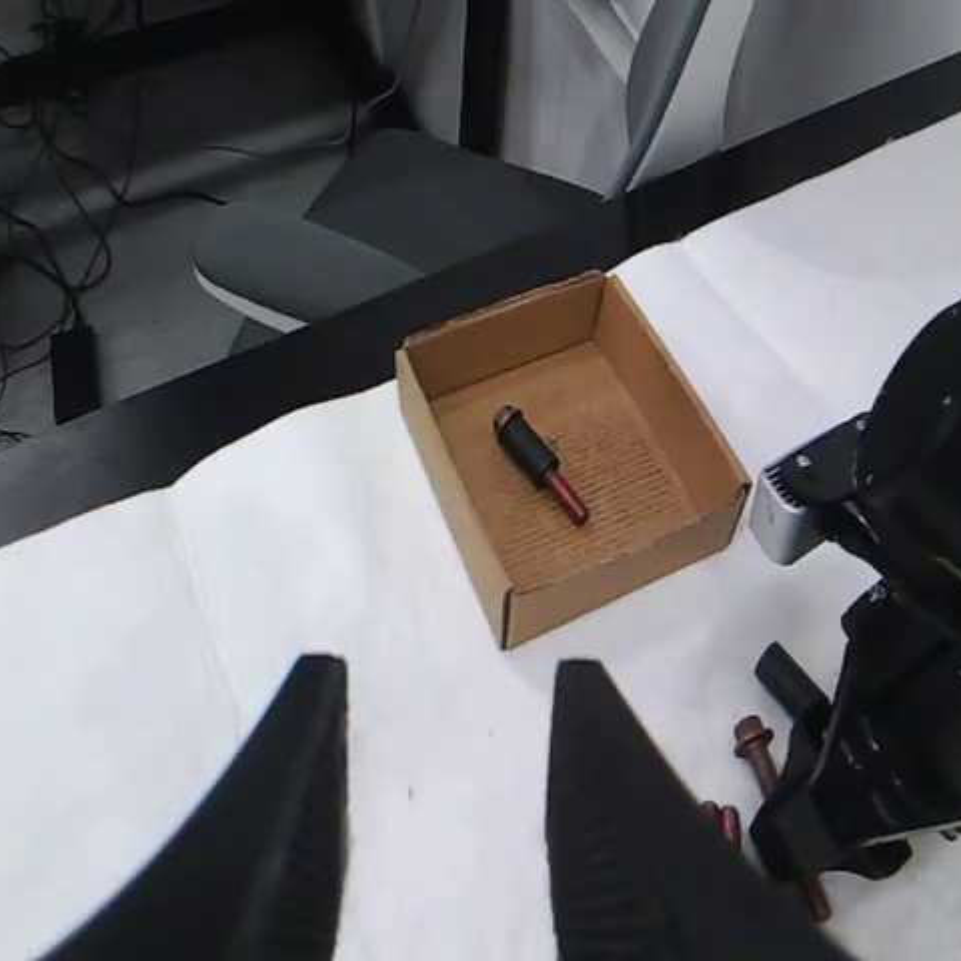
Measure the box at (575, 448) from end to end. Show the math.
Real size ≈ 17.8 cm
Edges: (512, 299), (634, 588)
Size in pixels = √((634 - 512)² + (588 - 299)²) = 314 px
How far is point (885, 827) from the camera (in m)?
0.345
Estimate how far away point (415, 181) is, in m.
1.188
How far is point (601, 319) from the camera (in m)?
0.599
